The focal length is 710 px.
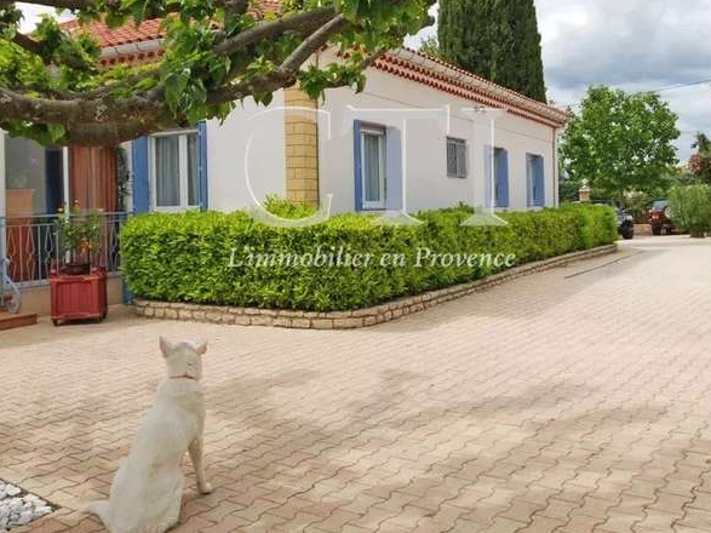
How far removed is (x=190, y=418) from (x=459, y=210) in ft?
31.3

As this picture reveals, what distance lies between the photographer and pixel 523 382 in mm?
6579

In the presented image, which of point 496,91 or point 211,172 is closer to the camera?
point 211,172

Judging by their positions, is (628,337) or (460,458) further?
(628,337)

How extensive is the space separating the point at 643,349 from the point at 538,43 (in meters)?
18.7

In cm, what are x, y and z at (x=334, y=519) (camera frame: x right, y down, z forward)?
(-10, 131, 393)

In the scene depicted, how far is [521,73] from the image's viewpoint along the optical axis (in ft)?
77.0

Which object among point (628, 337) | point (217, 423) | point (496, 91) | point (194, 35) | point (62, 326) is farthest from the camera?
point (496, 91)

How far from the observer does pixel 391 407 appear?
590 centimetres

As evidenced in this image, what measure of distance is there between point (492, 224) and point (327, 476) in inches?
382

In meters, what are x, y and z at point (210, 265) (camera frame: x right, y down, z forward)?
(-2.05, -0.04, 10.12)

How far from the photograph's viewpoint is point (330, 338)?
8.84 meters

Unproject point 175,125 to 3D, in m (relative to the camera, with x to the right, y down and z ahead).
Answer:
(-1.00, -0.79, 3.89)

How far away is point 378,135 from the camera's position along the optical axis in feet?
39.3

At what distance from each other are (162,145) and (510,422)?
8233 millimetres

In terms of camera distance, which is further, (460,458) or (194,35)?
(460,458)

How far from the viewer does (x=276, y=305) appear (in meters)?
9.80

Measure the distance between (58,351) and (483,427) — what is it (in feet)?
17.9

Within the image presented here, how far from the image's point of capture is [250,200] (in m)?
10.7

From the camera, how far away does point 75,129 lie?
3909 mm

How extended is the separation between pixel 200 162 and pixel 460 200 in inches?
232

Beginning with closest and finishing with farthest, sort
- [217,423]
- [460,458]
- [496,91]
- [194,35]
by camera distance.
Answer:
[194,35], [460,458], [217,423], [496,91]

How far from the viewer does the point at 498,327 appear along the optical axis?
935 cm
